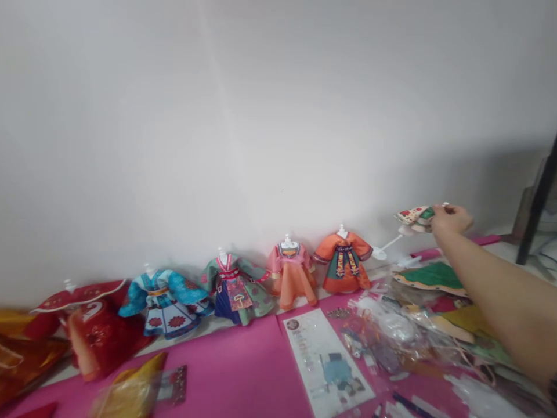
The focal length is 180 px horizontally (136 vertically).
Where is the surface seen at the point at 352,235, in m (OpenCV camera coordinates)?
(0.204, 0.098, 0.485)

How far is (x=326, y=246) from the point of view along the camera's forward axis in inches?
18.56

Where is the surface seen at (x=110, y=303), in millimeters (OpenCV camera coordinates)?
(-352, 265, 401)

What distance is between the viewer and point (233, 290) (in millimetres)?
426

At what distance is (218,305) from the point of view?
458 mm

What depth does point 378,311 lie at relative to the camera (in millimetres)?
400

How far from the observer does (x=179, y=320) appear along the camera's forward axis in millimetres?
419

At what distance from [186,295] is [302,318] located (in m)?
0.28

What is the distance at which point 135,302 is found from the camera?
1.311 feet

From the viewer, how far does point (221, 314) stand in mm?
465

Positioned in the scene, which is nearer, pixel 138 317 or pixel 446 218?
pixel 446 218

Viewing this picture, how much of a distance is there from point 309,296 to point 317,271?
10.2 centimetres

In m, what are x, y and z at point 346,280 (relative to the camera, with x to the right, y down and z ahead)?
(0.190, 0.267, 0.489)

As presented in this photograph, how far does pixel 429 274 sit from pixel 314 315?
34.8 centimetres

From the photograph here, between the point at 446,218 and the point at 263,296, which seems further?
the point at 263,296

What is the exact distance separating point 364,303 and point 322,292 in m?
0.13

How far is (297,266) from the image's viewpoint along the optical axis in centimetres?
45.5

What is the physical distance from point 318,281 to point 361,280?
0.419ft

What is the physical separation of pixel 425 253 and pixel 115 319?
913 millimetres

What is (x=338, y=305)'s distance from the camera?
1.527ft
